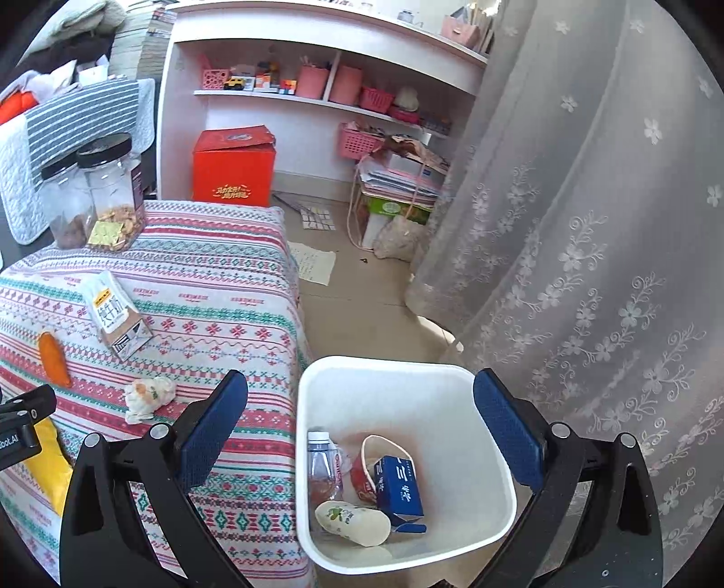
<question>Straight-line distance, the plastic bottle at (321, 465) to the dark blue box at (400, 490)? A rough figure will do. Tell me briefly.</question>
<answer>Straight line: 0.12m.</answer>
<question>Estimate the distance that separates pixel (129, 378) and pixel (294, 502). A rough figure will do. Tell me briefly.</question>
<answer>About 0.19m.</answer>
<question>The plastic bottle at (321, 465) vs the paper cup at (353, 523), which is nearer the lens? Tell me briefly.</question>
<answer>The paper cup is in front.</answer>
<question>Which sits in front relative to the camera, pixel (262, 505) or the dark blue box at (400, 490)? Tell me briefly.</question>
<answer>I'd say pixel (262, 505).</answer>
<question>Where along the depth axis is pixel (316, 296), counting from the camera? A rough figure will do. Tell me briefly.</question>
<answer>Roughly 0.74m.</answer>
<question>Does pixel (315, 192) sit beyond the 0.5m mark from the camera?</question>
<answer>Yes.</answer>
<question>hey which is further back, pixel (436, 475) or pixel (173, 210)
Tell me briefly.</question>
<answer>pixel (173, 210)</answer>
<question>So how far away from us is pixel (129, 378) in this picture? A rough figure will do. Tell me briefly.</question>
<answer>0.19m.</answer>
